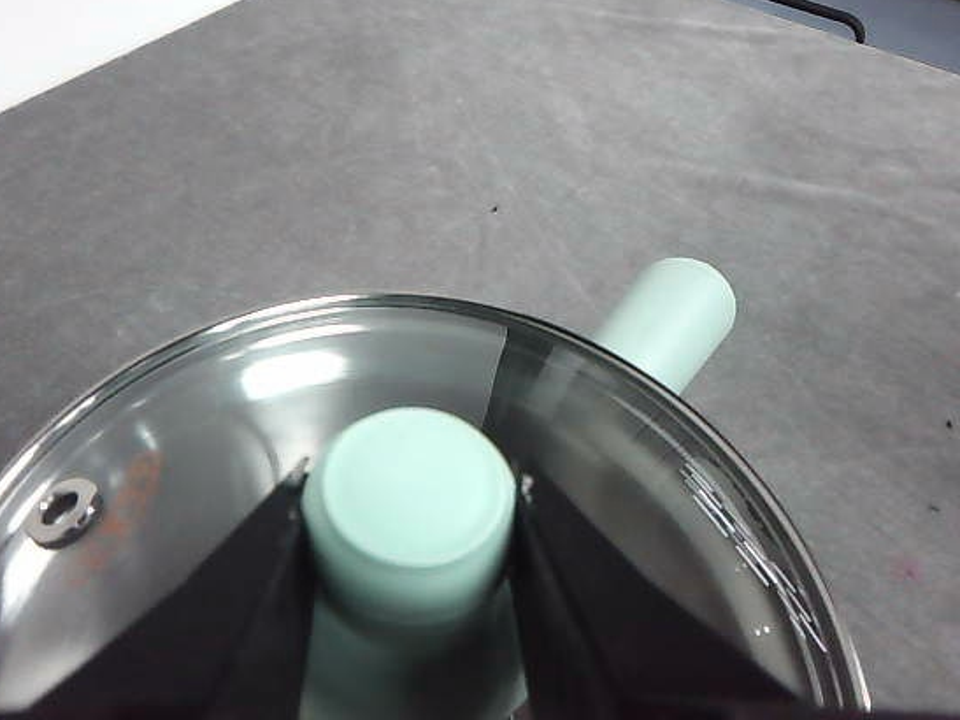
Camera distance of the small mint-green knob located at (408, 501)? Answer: 11 cm
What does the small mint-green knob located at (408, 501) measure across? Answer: 3 cm
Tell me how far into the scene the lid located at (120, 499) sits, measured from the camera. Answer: 17 cm
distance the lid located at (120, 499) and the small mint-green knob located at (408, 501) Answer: 9 cm
